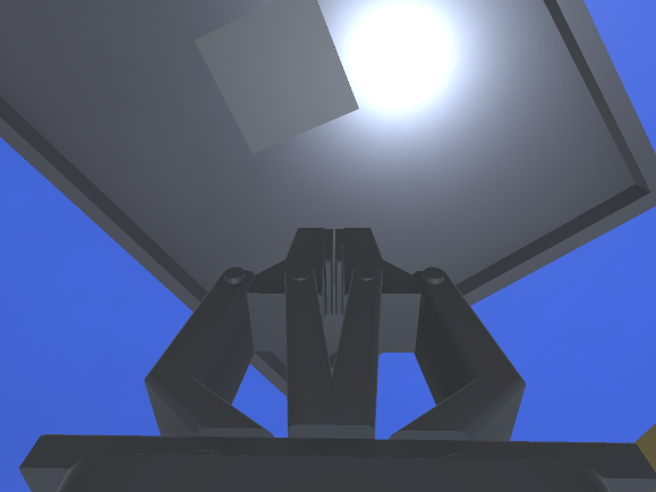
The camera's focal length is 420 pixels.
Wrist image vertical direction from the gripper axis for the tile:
up
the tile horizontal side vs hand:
left
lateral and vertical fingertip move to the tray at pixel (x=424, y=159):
right: 4.2 centimeters, then up: 0.0 centimeters
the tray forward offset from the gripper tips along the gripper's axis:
8.5 centimeters
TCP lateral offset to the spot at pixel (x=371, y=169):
right: 1.7 centimeters
